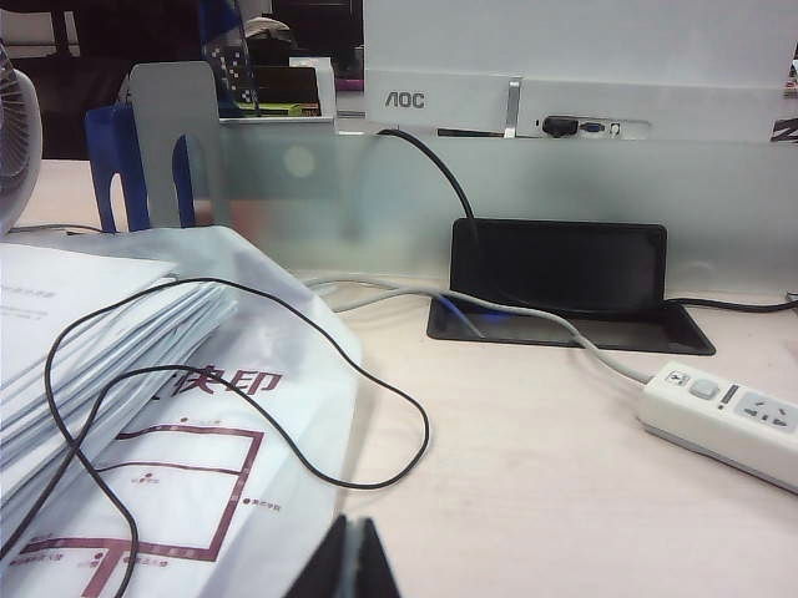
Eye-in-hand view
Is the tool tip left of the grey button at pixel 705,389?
yes

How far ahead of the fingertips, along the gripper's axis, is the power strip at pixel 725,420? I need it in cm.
22.4 centimeters

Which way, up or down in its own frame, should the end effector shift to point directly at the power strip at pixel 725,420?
down

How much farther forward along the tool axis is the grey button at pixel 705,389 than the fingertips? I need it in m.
0.257 meters

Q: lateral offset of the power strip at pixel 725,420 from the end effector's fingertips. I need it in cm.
right: 21.3 centimeters

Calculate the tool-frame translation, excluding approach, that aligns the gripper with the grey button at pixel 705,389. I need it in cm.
right: 21.5 centimeters, then down: 16.9 centimeters

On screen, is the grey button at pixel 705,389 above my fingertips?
yes

